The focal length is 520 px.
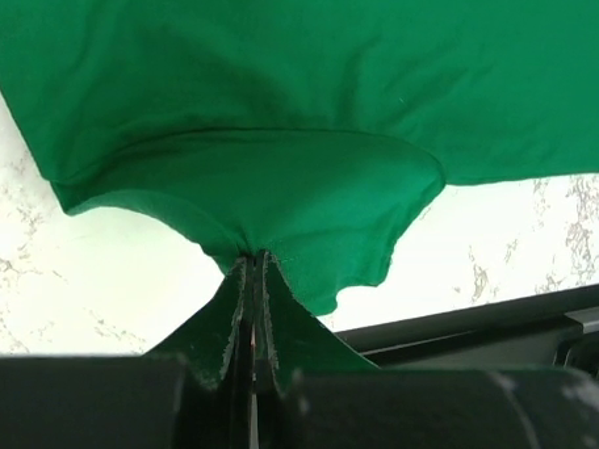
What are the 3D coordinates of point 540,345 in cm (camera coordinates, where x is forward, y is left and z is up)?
(44.6, -20.0, -10.1)

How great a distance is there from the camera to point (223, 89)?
0.855 ft

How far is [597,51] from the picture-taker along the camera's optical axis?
36.0 centimetres

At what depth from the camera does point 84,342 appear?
27.7 cm

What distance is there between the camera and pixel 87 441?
0.030 metres

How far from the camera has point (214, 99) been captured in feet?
0.855

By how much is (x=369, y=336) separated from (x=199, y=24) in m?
0.237

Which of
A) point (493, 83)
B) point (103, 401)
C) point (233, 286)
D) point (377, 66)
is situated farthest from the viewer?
point (493, 83)

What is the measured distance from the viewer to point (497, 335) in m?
0.424

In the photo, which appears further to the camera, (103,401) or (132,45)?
(132,45)

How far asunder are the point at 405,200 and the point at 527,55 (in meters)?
0.124

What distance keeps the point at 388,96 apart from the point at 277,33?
7.7 centimetres

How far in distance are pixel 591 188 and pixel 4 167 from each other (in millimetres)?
410

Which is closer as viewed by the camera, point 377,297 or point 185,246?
point 185,246

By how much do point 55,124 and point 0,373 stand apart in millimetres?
225

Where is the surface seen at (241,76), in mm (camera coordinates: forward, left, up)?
(261, 30, 76)

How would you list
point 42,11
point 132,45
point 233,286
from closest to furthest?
point 233,286, point 42,11, point 132,45

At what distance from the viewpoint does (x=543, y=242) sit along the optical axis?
1.346ft

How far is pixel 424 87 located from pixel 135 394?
30.4 centimetres

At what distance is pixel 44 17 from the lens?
214mm

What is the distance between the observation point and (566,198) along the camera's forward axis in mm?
407

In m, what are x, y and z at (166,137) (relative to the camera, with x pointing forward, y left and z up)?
(0.255, 0.068, 0.044)

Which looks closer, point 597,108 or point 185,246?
point 185,246
